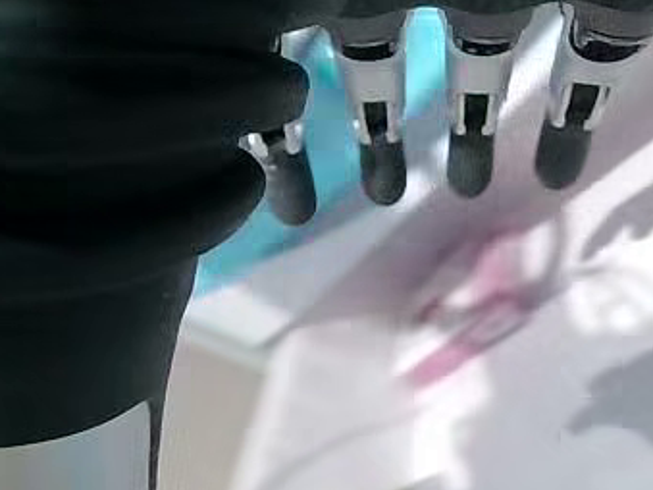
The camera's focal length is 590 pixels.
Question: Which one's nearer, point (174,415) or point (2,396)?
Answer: point (2,396)

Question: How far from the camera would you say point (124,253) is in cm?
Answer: 5.1

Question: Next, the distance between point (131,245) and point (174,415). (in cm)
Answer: 58.6

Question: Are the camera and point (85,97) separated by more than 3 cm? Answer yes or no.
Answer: yes

